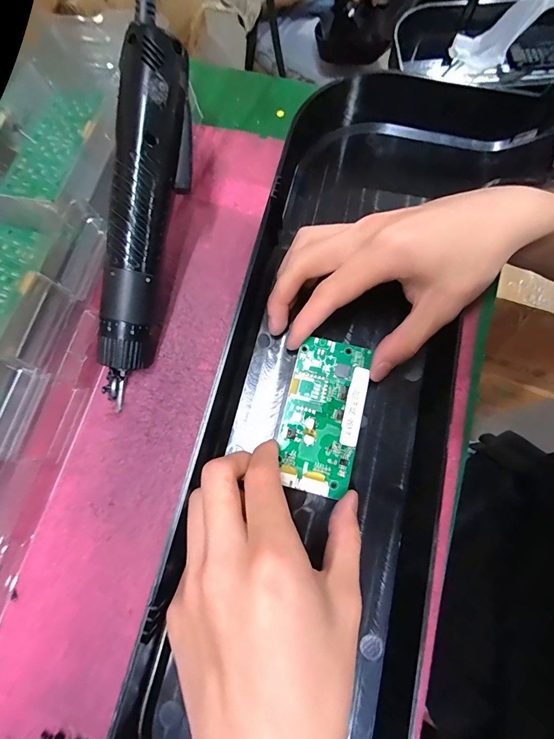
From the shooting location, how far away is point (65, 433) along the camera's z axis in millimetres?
235

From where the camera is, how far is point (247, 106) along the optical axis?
0.32m

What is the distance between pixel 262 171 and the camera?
28.8 cm

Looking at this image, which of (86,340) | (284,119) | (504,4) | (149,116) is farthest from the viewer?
(504,4)

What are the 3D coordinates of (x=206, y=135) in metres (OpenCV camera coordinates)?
(-0.060, -0.199, 0.301)

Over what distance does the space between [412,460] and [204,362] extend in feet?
0.50

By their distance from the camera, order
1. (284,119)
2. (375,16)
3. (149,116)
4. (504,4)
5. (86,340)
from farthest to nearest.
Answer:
(375,16) → (504,4) → (284,119) → (86,340) → (149,116)

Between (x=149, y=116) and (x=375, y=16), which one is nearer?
(x=149, y=116)

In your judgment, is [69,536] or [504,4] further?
[504,4]

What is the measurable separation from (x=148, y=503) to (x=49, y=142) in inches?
10.00

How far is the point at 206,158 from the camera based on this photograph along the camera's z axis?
0.29 metres

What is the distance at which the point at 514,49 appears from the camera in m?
0.54

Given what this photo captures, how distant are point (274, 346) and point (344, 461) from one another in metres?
0.09

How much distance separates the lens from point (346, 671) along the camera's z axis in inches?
5.69

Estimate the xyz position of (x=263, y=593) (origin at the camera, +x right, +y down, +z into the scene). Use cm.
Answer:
(-0.5, 8.7, 13.7)

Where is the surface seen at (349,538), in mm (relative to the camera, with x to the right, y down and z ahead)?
(38, 89, 187)

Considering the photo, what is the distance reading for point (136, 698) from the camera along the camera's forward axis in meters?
0.20

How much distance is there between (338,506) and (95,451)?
0.16 m

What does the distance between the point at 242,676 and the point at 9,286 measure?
0.783 ft

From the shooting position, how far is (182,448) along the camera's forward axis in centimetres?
23.3

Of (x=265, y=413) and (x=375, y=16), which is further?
(x=375, y=16)

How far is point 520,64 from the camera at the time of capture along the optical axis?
0.55 m

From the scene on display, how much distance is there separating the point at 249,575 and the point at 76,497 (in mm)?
145
